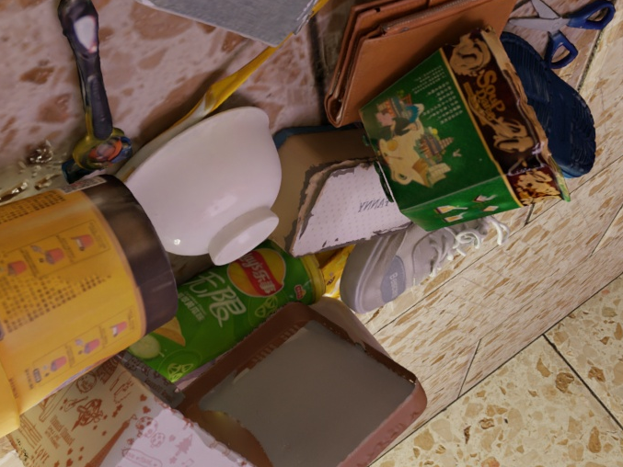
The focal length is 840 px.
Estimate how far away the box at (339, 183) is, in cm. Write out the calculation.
Endpoints: (278, 219), (410, 219)
Real size ≈ 10.4 cm
Apparent size = 410 − 278 = 132 px
Distance = focal length × real size ÷ apparent size = 840 × 10.4 ÷ 132 = 66.2 cm
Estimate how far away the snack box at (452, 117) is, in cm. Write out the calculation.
Endpoints: (433, 52), (504, 212)
Real size ≈ 11.8 cm
Apparent size = √((504 − 433)² + (212 − 52)²) = 175 px
Distance = focal length × real size ÷ apparent size = 840 × 11.8 ÷ 175 = 56.6 cm
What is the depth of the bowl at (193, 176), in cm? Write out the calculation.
Endpoints: (136, 199), (268, 118)
Real size ≈ 10.0 cm
Apparent size = √((268 − 136)² + (199 − 118)²) = 155 px
Distance = focal length × real size ÷ apparent size = 840 × 10.0 ÷ 155 = 54.2 cm
